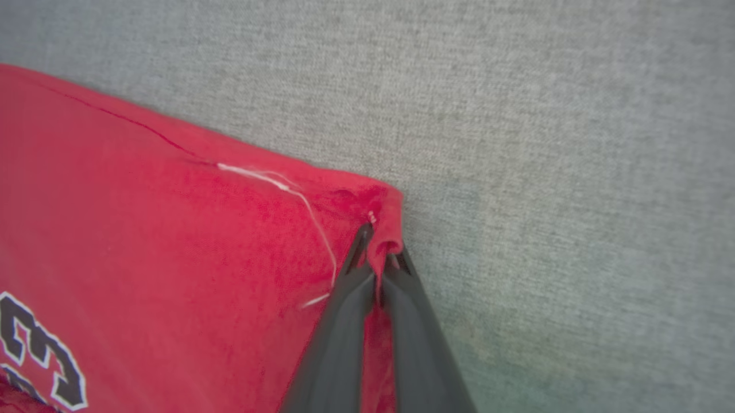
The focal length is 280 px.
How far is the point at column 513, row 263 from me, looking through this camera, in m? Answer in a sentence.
The depth of the point at column 513, row 263 is 0.089 m.
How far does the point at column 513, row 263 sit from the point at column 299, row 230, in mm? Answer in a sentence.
The point at column 299, row 230 and the point at column 513, row 263 sit about 72 mm from each other.
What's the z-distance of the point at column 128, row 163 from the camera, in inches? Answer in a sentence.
The z-distance from the camera to the point at column 128, row 163 is 4.5 in.
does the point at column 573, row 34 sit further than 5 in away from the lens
No.
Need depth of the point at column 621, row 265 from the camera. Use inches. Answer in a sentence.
From the viewpoint of this photo, the point at column 621, row 265 is 3.3 in away.
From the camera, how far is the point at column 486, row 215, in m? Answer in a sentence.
The point at column 486, row 215 lies at roughly 0.090 m from the camera.
